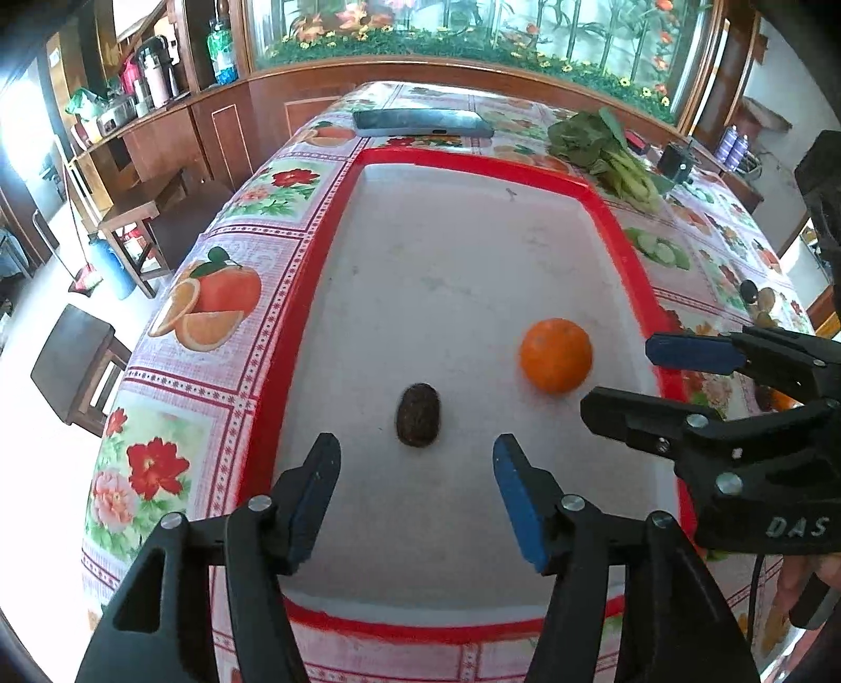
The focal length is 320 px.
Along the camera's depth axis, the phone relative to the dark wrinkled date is farther.
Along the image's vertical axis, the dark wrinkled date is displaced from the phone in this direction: down.
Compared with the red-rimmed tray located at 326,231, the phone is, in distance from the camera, farther.
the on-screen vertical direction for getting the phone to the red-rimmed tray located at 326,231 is down
